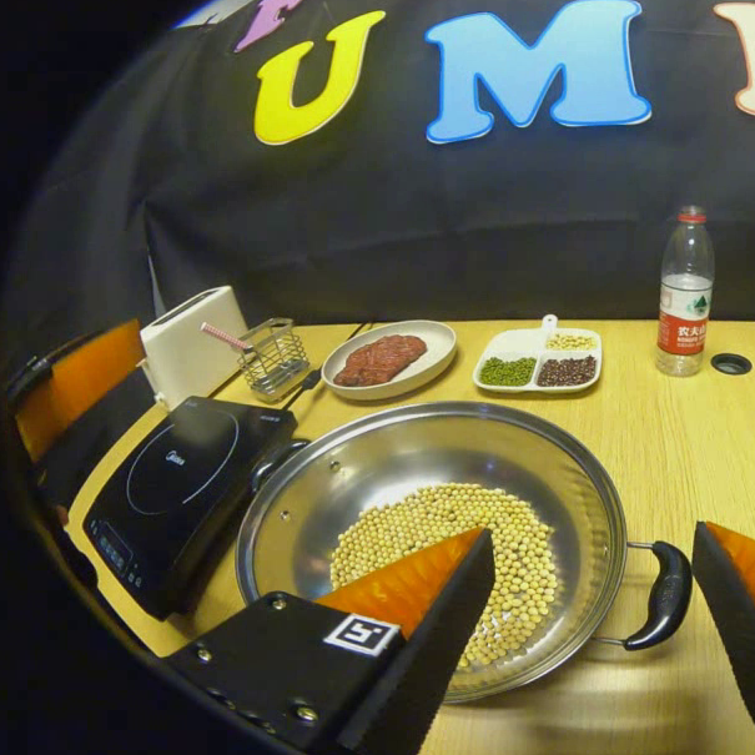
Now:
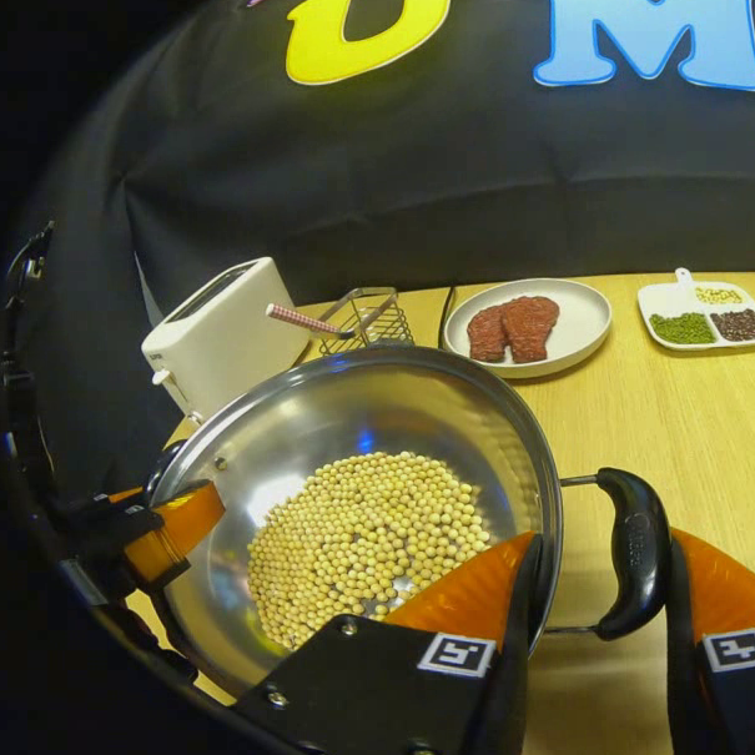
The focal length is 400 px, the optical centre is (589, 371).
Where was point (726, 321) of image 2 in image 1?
[558, 367]
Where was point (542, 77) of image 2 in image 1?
[432, 136]
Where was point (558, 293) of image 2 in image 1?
[428, 334]
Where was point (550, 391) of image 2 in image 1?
[373, 414]
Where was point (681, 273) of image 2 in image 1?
[548, 320]
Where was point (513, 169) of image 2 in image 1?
[411, 221]
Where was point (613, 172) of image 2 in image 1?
[491, 222]
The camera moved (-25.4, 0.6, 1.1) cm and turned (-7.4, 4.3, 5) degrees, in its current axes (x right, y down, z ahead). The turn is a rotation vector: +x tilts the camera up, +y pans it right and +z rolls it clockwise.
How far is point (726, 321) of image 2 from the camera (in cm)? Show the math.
Same point in image 1: (558, 367)
Lens distortion: too large to triangulate
Depth ≈ 48.1 cm
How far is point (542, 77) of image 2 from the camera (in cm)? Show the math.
Same point in image 1: (432, 136)
Lens distortion: too large to triangulate
Depth ≈ 40.6 cm
